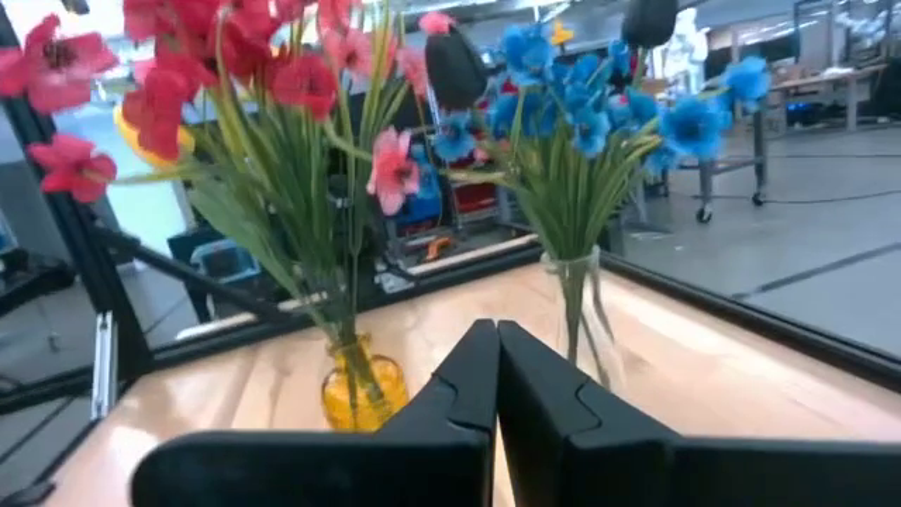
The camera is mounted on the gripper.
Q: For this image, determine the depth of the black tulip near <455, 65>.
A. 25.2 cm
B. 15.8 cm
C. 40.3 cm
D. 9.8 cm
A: A
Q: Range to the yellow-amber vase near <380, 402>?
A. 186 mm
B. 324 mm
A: B
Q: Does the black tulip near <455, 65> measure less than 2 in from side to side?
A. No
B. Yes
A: B
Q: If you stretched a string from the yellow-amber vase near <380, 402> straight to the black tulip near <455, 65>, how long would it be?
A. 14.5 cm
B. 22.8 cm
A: B
